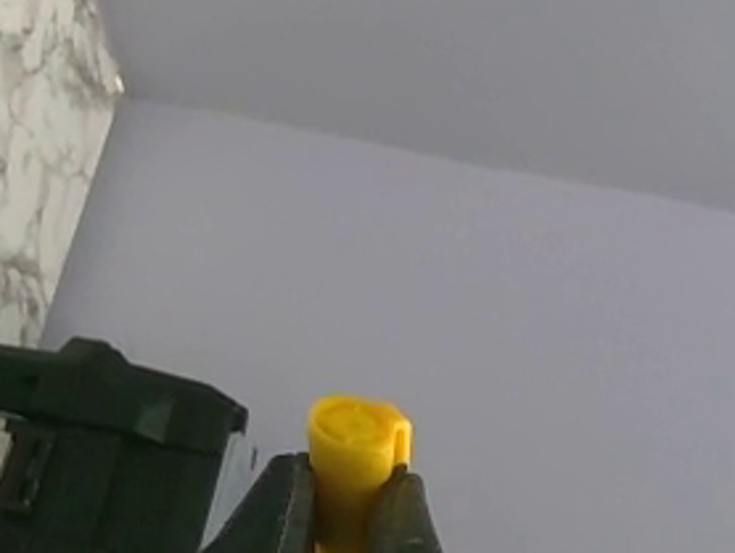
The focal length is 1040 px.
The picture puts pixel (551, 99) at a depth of 35 inches.
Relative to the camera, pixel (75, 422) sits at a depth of 26 inches.
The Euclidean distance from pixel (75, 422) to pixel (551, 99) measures 19 inches.
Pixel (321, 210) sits 39 inches from the camera.
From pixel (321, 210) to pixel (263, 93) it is 5 inches.
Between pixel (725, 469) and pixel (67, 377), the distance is 22 inches.
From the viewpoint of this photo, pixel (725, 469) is 35 inches away.
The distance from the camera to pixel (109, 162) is 40 inches.
